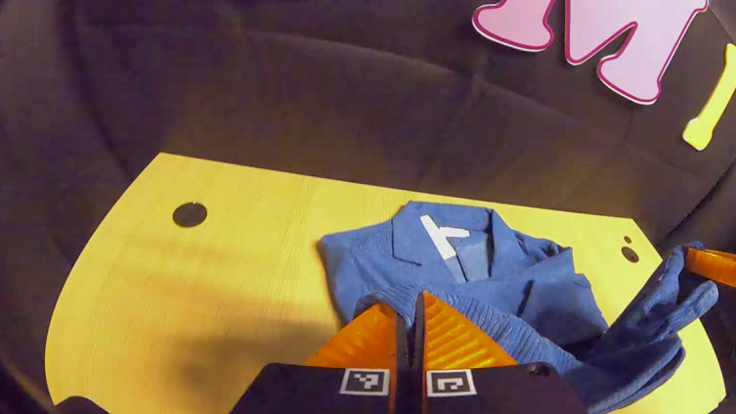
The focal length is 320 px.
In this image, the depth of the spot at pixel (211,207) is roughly 45 cm.
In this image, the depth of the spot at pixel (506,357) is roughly 9 cm.
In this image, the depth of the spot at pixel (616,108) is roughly 38 cm.
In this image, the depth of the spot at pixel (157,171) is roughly 48 cm.
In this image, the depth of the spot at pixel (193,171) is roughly 50 cm.
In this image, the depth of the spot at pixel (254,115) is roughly 45 cm.
